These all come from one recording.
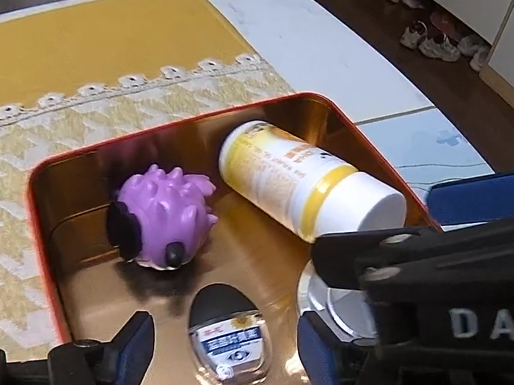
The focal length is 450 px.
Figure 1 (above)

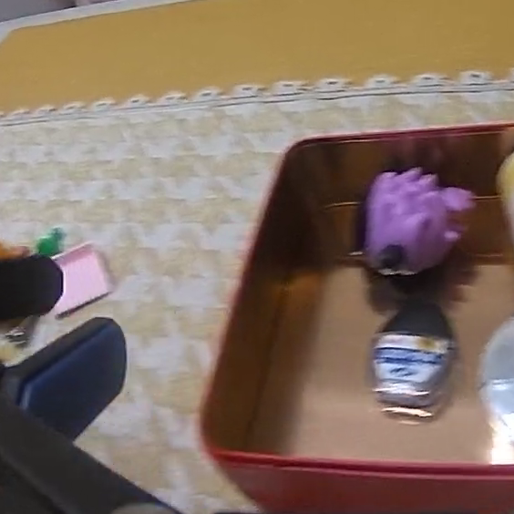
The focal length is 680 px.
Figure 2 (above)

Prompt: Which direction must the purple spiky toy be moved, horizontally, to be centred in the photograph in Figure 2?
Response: left

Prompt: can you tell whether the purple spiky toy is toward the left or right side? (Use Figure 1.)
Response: left

